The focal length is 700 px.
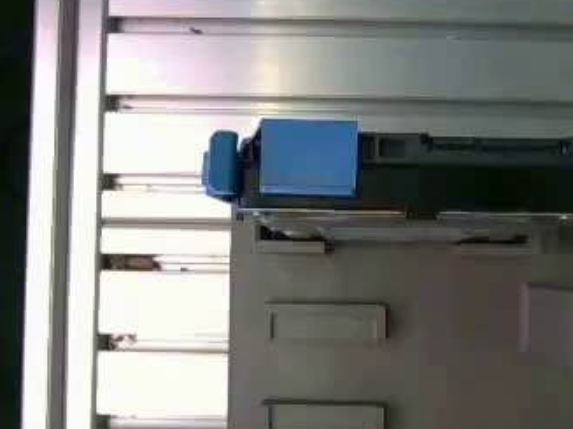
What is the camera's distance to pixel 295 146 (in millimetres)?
188

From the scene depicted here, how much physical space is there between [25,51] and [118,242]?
97.5cm

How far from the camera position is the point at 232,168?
18.6 centimetres

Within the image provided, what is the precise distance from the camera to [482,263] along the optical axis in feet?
1.069

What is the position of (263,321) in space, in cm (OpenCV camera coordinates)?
(-1.0, 5.0, 32.6)

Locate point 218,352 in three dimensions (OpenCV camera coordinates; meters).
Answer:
(-0.033, 0.068, 0.345)

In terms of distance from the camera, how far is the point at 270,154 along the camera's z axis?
0.188 metres

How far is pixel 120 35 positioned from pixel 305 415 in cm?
20.8

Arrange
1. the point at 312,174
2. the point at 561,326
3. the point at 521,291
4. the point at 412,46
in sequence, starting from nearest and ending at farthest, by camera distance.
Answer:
the point at 312,174 < the point at 561,326 < the point at 521,291 < the point at 412,46

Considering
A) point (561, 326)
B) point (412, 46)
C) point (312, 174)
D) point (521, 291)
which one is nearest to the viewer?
point (312, 174)

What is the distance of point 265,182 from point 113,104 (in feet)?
0.654

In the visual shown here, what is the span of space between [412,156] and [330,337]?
15.5 centimetres

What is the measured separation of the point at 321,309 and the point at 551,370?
4.49 inches

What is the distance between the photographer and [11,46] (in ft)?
3.999

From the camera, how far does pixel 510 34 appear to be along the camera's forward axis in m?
0.340

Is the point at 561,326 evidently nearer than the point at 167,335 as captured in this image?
Yes

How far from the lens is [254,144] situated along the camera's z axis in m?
0.195

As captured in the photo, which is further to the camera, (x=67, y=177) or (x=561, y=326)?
(x=67, y=177)

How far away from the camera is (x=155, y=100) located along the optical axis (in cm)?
35.9

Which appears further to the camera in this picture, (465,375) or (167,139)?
(167,139)

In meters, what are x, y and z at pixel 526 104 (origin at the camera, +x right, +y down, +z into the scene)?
(0.119, -0.055, 0.337)

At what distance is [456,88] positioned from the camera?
0.341m

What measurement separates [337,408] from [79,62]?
213 mm
